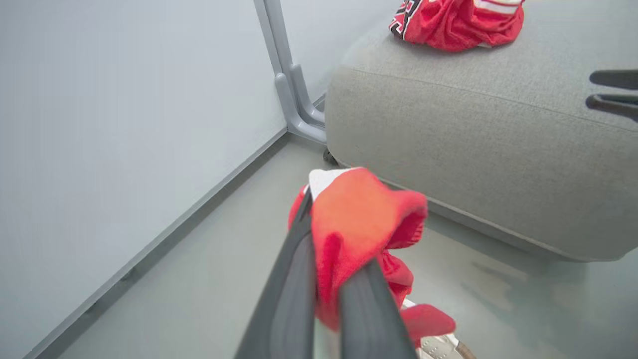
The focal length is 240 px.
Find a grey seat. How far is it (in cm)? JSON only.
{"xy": [470, 125], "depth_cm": 34.4}
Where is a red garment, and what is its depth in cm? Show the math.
Position in the image: (452, 25)
Endpoints: (390, 25), (522, 25)
Apparent size = 522 - 390 = 132 px
Physical size ~ 19.9 cm
Depth = focal length * physical size / apparent size = 240 * 19.9 / 132 = 36.2 cm
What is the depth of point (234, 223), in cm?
62.9
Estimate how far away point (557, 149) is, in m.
0.298
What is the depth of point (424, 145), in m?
0.399
